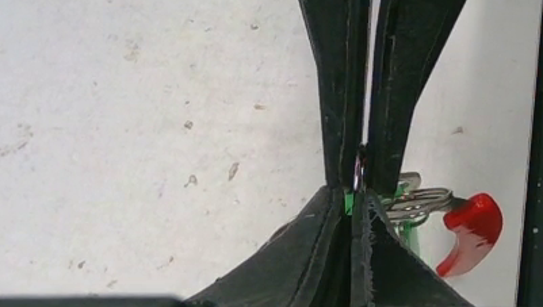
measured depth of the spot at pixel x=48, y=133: 38 cm
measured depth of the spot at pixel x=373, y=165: 15 cm
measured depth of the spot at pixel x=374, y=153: 15 cm
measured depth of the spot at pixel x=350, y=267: 9 cm
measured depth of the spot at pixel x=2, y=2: 46 cm
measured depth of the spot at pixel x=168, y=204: 33 cm
